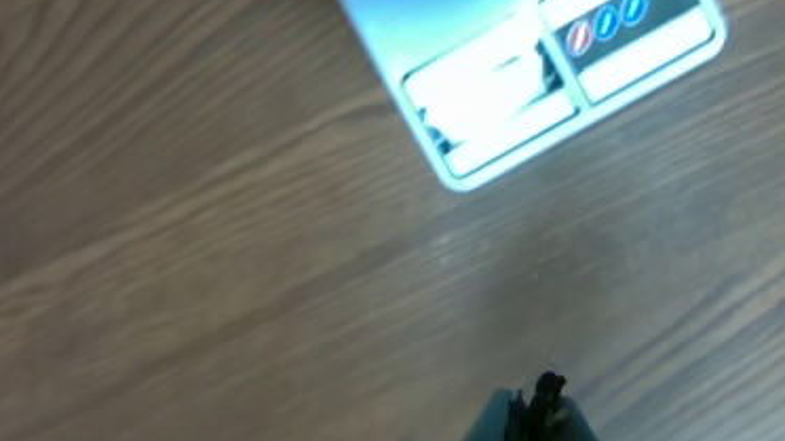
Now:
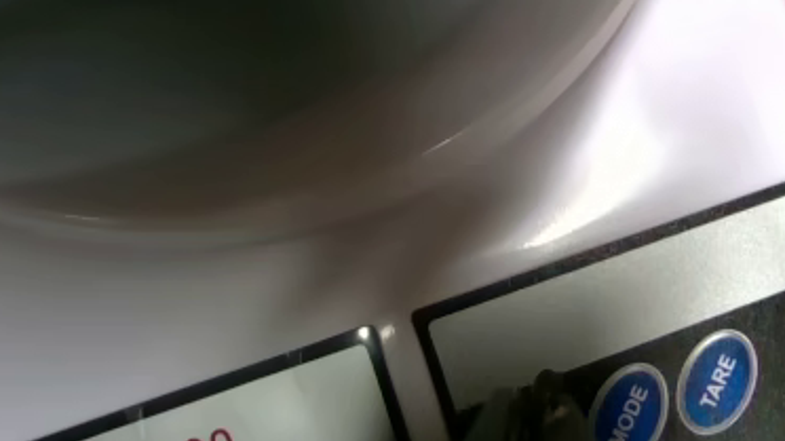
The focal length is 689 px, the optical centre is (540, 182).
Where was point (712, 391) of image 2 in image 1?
[631, 11]
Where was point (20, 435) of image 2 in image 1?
[431, 56]
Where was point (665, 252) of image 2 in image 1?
out of view
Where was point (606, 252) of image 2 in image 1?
out of view
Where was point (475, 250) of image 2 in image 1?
out of view
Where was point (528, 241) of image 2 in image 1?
out of view
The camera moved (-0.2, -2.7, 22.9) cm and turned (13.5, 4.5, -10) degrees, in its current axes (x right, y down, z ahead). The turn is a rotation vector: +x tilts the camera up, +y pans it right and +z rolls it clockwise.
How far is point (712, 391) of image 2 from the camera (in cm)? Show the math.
Same point in image 1: (631, 11)
Lens distortion: small
With the camera's turn undone = (631, 11) rotated by (-13.5, -4.5, 10) degrees = (588, 190)
Parallax in y = 190 - 391 = -201 px
Pixels from centre = 190 - 182 = 8 px
Depth = (focal length · move down - pixels from centre · move ahead) / parallax = (689 · (-2.7) - 8 · 22.9) / (-201) = (-1860.3 - 183.2) / (-201) = -2043.5 / (-201) = 10.2 cm
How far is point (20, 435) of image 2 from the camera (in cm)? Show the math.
Same point in image 1: (431, 56)
Lens distortion: too large to triangulate
Depth by eye ≈ 9.1 cm
